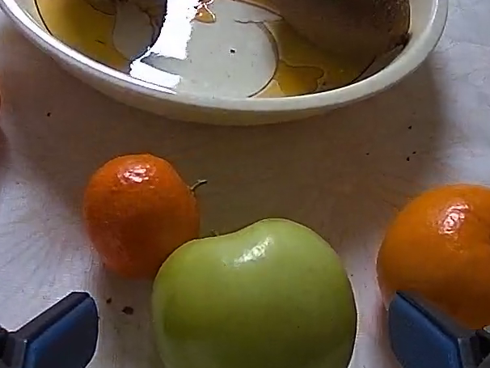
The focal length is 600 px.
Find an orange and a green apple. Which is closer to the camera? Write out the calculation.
Orange: at (139, 211), depth ≈ 17.0 cm
Green apple: at (255, 310), depth ≈ 12.6 cm
Comparison: 12.6 < 17.0
Closer to the camera: green apple
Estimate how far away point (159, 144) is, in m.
0.22
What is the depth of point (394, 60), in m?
0.24
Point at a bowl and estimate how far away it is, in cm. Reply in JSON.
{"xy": [211, 57], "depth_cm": 24.1}
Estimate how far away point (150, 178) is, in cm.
17.4
